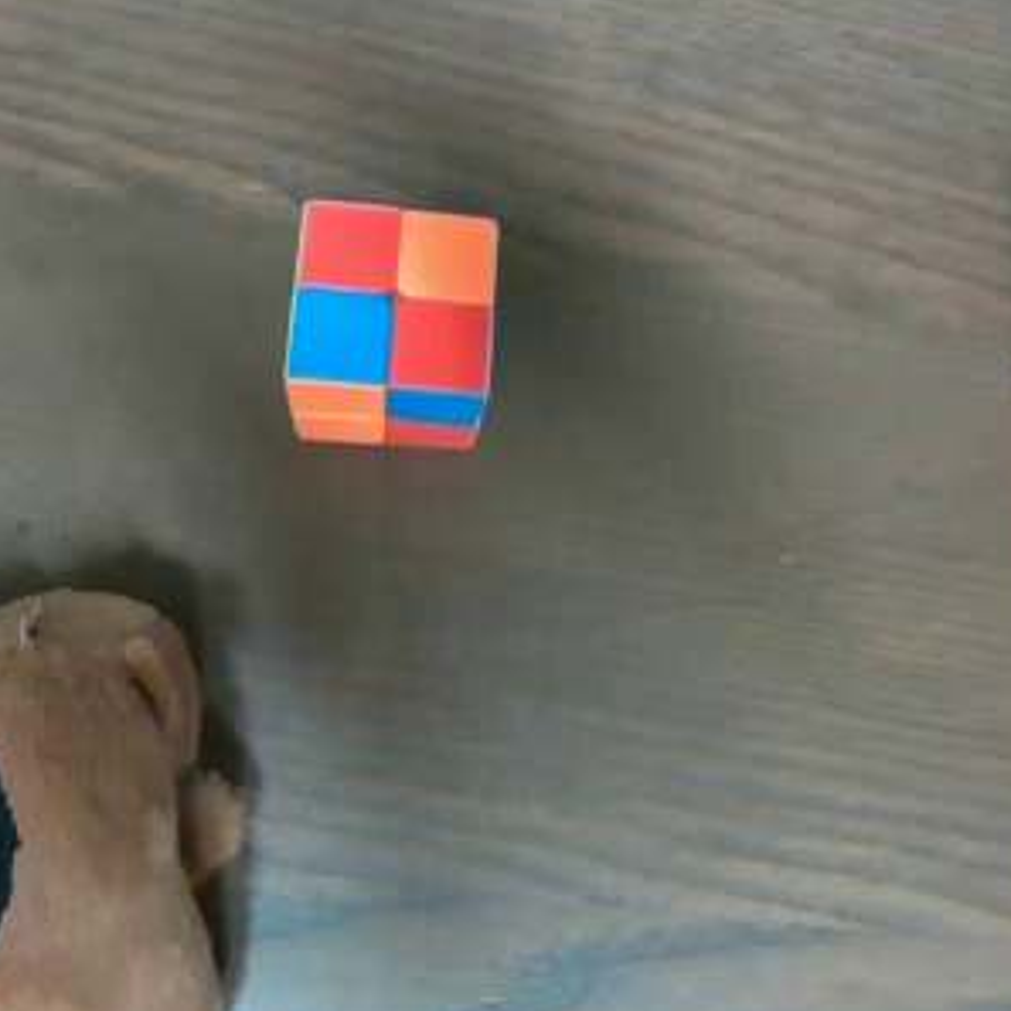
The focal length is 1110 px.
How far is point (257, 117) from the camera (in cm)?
34.3
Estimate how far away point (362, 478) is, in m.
0.312
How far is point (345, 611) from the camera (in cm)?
30.0
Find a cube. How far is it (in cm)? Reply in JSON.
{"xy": [396, 267], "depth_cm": 27.7}
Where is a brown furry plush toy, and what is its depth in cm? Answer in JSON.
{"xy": [56, 689], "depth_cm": 21.7}
